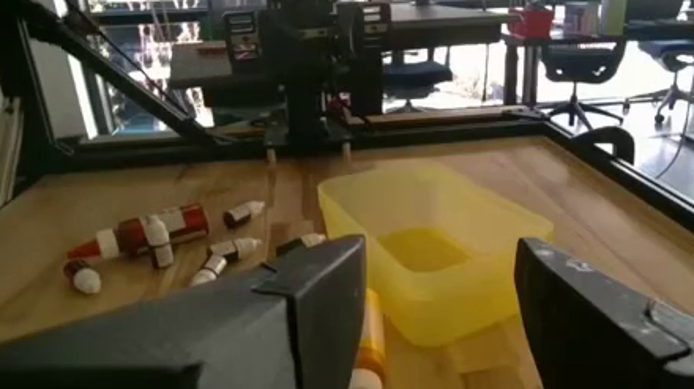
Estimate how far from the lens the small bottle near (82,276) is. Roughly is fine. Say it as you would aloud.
Sixteen inches.

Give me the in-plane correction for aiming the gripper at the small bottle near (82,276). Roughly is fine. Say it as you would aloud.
Left by eleven inches; down by seven inches.

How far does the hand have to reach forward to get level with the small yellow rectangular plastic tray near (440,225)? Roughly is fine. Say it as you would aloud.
Fourteen inches.

